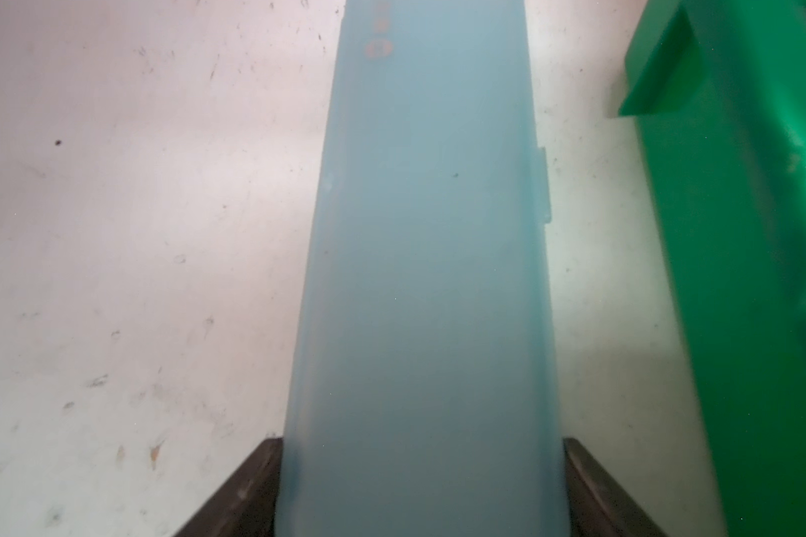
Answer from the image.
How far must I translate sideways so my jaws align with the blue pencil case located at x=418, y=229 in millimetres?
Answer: left: 5 mm
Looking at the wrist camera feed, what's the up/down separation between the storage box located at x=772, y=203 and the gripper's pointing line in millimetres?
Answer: up: 70 mm
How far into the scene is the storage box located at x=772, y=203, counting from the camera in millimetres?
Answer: 61 mm
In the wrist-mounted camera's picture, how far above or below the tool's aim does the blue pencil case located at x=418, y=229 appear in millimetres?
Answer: up: 47 mm
